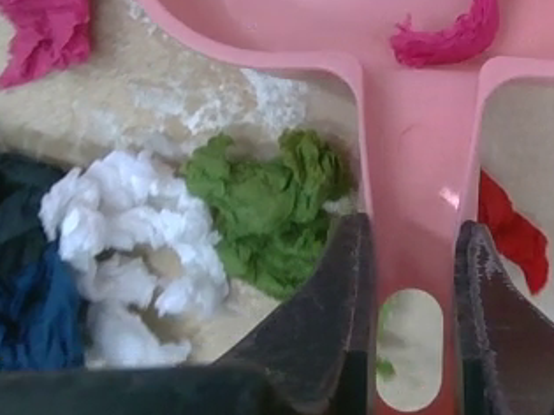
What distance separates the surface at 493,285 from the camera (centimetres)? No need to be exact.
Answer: 11 centimetres
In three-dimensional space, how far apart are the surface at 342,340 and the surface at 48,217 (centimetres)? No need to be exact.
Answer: 14 centimetres
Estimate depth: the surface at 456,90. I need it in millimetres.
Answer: 157 millimetres
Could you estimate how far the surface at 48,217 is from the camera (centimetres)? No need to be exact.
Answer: 21 centimetres
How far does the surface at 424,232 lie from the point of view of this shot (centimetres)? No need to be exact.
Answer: 15 centimetres
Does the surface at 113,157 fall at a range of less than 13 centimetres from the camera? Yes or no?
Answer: no
